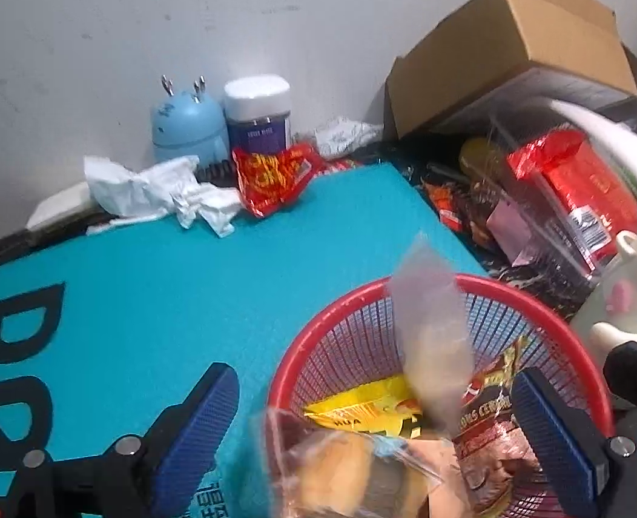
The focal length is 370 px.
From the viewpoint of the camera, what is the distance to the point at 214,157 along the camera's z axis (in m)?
0.366

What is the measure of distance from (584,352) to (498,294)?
0.214ft

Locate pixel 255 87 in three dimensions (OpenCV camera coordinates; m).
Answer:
(-0.072, -0.182, 0.367)

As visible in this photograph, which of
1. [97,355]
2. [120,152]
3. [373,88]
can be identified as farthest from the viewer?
[373,88]

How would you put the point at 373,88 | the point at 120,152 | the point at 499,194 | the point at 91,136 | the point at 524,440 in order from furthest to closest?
the point at 373,88
the point at 120,152
the point at 91,136
the point at 499,194
the point at 524,440

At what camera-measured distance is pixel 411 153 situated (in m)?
0.459

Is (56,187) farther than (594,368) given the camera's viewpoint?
Yes

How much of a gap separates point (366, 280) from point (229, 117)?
0.747 ft

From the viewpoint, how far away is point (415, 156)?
0.453 meters

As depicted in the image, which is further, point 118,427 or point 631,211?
point 631,211

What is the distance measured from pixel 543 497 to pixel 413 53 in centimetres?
43.0

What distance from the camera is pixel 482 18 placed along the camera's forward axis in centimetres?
26.3

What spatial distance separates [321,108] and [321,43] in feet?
0.285

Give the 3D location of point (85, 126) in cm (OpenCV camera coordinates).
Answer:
(-27.8, -15.1, 35.2)

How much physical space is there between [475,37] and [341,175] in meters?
0.203

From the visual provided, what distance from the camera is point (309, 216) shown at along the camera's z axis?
354 mm

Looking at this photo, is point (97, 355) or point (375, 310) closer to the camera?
point (375, 310)

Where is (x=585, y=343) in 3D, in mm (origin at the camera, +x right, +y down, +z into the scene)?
(175, 57, 196)

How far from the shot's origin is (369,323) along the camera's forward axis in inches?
8.73

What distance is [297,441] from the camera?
140 mm

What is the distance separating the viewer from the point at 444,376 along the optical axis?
164 millimetres

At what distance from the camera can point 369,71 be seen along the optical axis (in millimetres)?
431

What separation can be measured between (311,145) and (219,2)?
0.647 feet
